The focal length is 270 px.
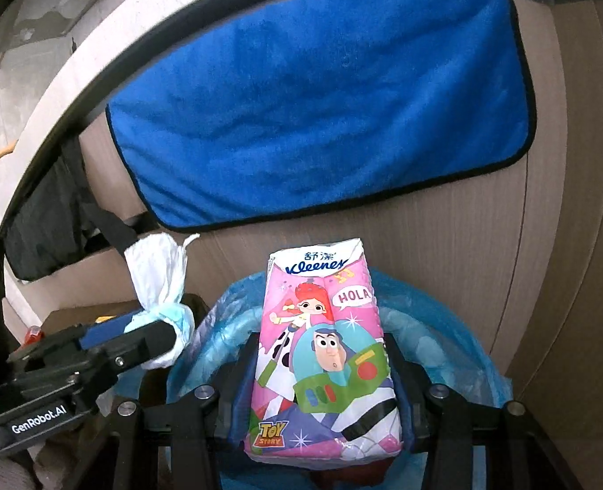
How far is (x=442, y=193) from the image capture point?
0.20 m

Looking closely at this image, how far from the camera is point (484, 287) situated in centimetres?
23.8

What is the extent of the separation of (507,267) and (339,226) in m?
0.18

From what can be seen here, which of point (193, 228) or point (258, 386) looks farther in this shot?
point (193, 228)

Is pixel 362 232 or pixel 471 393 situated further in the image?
pixel 362 232

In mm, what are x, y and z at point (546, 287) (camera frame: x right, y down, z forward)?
(272, 41, 209)

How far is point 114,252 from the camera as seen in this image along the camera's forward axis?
0.32 metres

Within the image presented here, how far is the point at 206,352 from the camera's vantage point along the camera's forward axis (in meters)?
0.22

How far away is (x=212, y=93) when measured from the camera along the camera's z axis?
0.18m

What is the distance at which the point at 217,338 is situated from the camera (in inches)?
9.00

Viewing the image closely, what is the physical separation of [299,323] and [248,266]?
0.18m

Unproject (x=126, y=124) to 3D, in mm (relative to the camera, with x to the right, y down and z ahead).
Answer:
(-166, -117, 200)

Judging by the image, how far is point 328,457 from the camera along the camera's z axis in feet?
0.22

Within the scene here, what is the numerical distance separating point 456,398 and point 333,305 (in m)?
0.06

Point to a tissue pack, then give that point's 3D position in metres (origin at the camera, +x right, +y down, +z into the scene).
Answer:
[324, 349], at (0.008, 0.038, 0.095)

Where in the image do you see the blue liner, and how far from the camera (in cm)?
(469,336), 15.5 cm

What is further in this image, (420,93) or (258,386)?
(420,93)

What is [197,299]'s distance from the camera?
31.9cm

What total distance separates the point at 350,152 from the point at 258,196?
0.08m
